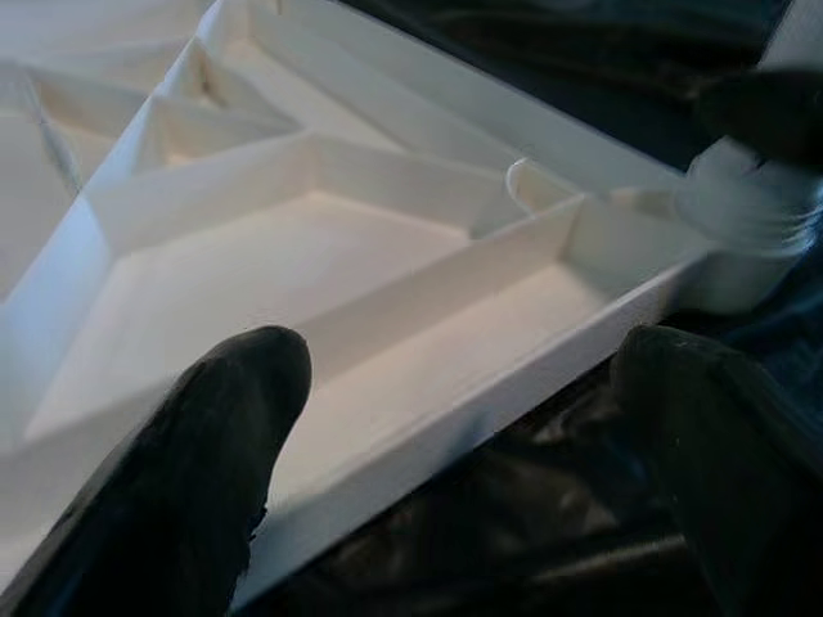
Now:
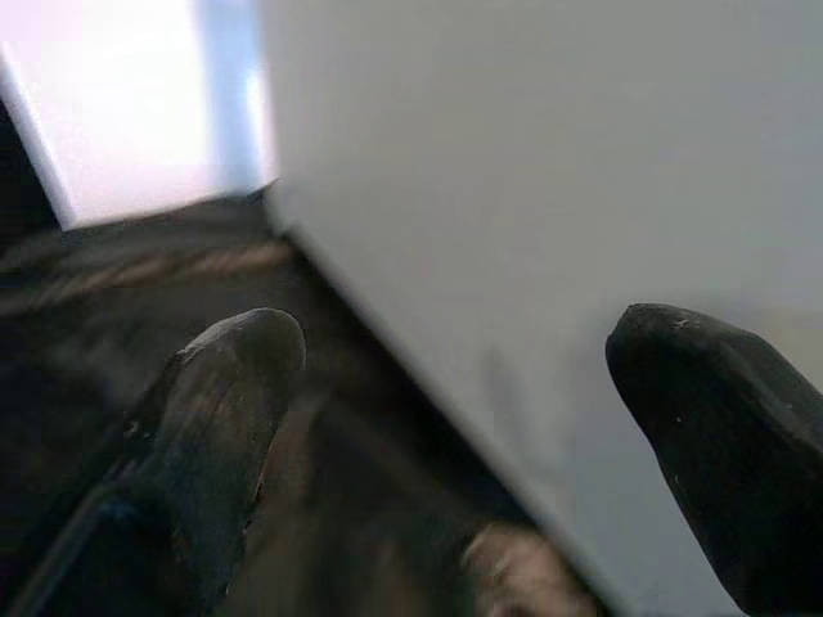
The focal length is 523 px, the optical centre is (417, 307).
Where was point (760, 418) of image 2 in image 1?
on the gripper
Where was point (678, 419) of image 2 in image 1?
on the gripper
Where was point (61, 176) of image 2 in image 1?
out of view
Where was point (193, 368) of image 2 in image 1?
on the gripper
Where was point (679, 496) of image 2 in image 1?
on the gripper
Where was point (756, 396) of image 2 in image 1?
on the gripper
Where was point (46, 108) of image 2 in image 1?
out of view
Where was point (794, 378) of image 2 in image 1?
on the gripper
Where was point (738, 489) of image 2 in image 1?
on the gripper
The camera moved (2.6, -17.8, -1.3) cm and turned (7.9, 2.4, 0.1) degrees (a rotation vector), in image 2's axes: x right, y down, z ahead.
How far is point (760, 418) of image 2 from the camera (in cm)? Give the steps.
Match in image 1: it moves with the camera, so can't triangulate
Estimated depth ≈ 6.4 cm
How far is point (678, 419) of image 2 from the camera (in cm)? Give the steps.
Match in image 1: it moves with the camera, so can't triangulate
Estimated depth ≈ 8.0 cm
